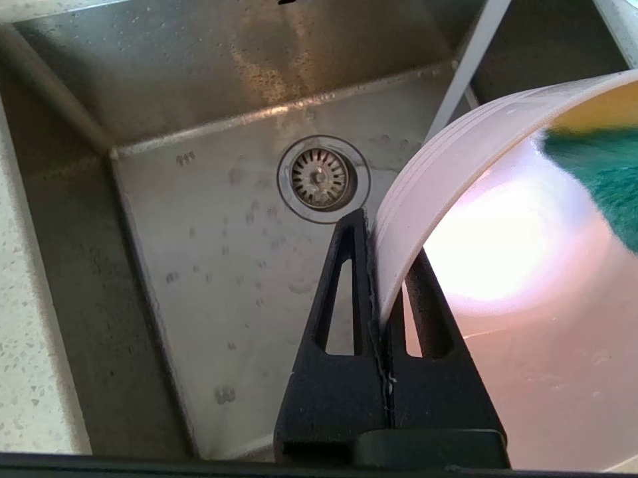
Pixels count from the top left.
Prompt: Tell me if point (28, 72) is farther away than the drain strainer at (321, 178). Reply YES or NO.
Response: NO

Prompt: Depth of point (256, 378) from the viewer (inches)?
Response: 19 inches

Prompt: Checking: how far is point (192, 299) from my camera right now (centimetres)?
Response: 49 centimetres

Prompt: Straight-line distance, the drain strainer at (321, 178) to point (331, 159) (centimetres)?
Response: 3 centimetres

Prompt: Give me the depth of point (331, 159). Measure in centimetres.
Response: 55 centimetres

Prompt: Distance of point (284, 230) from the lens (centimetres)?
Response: 52 centimetres

